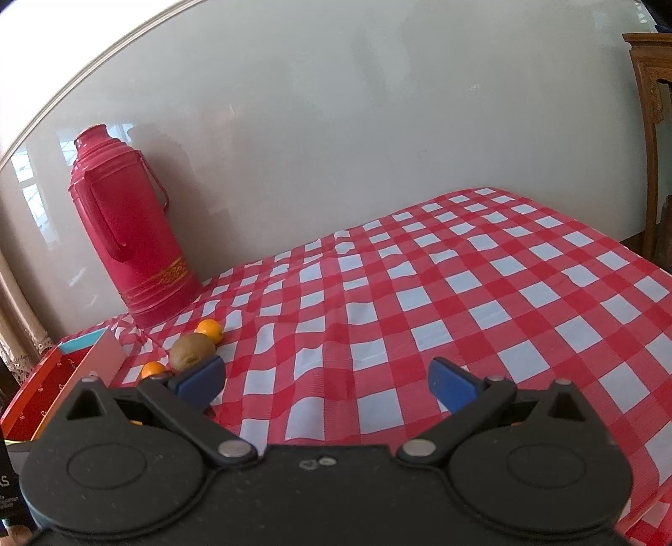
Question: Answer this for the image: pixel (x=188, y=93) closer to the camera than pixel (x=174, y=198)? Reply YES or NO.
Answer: YES.

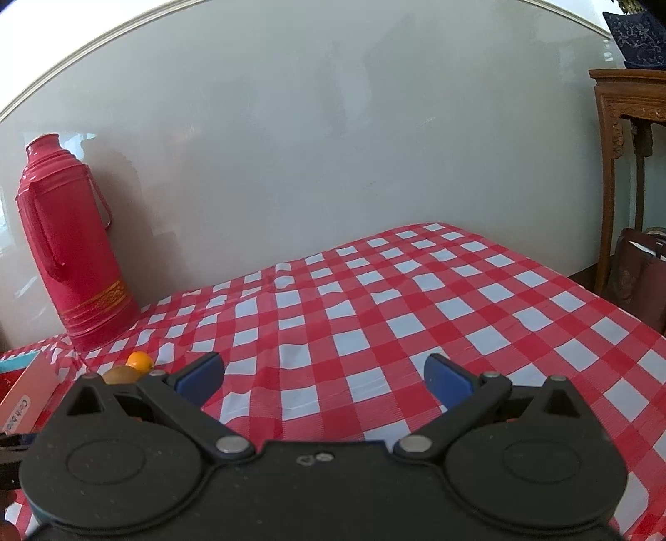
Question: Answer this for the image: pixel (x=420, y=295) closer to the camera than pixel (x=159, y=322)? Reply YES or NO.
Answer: YES.

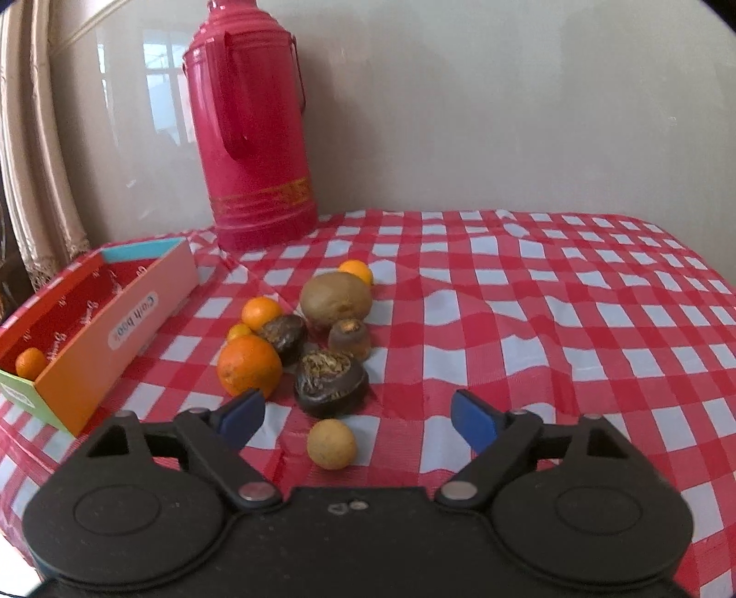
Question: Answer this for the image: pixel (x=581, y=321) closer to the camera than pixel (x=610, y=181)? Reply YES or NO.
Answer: YES.

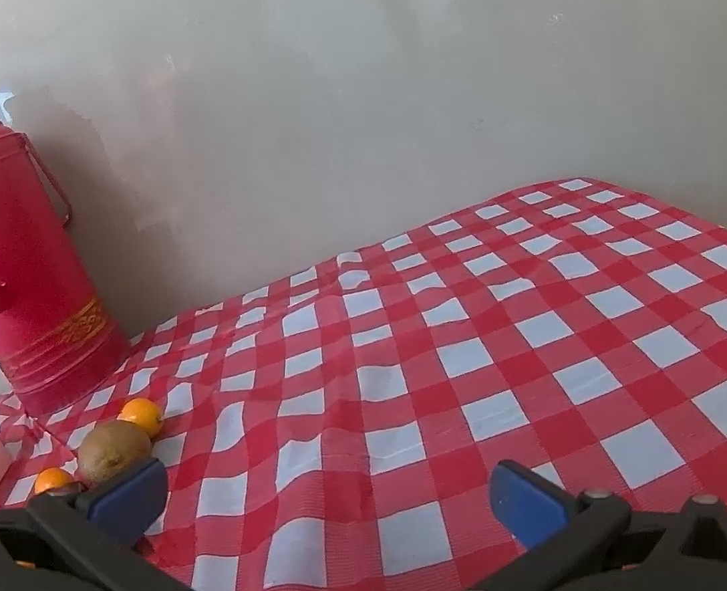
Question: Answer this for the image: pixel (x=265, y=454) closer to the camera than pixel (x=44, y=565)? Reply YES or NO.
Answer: NO.

